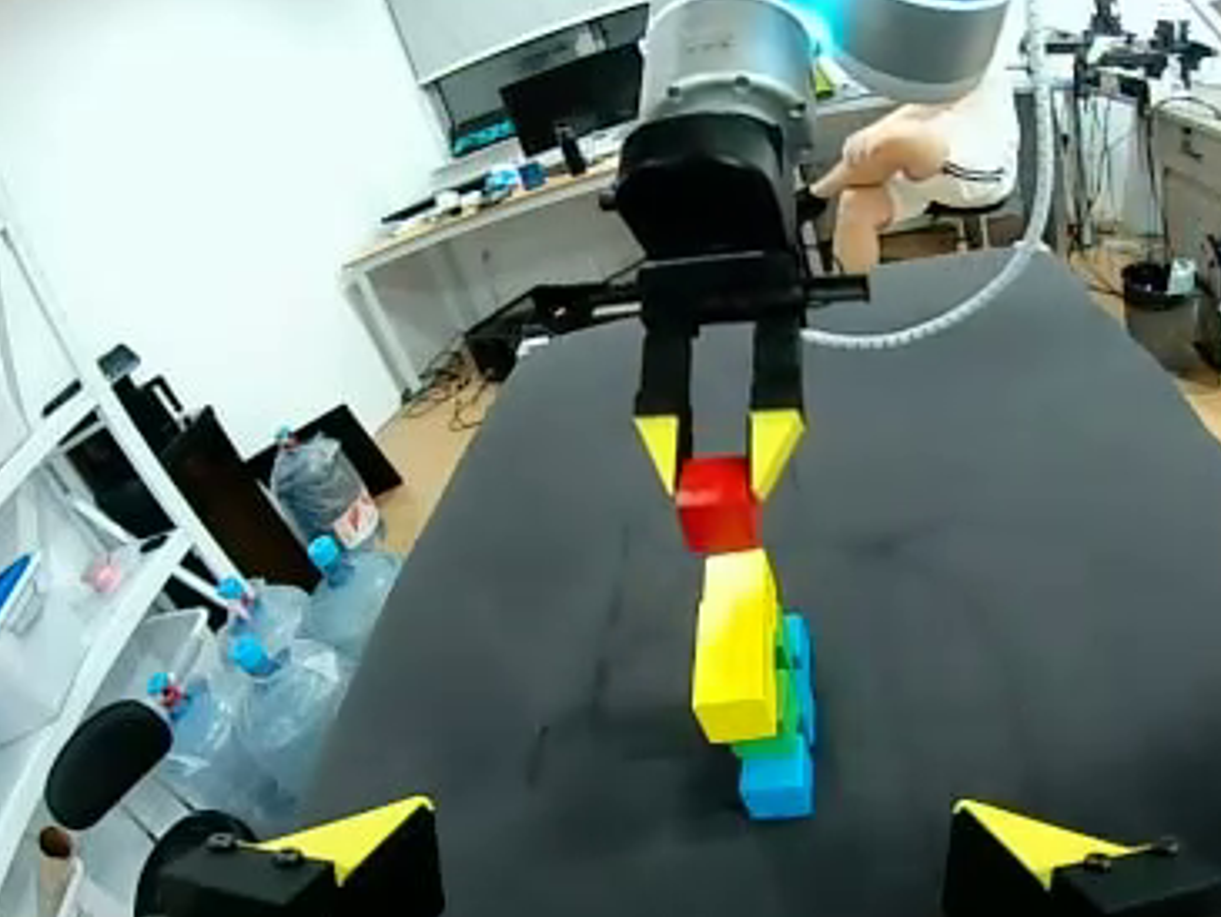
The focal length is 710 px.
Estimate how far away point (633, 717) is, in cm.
40.7
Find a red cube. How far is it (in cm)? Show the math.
Location: (717, 513)
Edges: (717, 456), (717, 550)
Size in the image = 550 - 456 = 94 px
Real size: about 4.1 cm
Distance from the camera = focal length * real size / size in the image = 710 * 4.1 / 94 = 31.0 cm
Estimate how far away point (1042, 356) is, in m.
0.565
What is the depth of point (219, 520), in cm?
161.1
